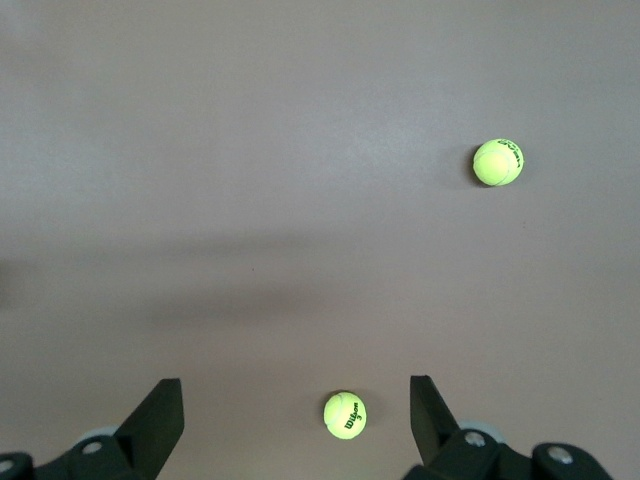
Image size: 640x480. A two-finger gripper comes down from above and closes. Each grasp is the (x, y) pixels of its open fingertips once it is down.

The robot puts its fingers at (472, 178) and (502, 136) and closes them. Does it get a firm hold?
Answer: Yes

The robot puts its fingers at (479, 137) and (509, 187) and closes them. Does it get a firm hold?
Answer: Yes

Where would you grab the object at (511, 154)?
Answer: [[493, 133], [495, 192]]

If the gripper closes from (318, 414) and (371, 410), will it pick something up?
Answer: Yes

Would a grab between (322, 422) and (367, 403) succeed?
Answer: Yes

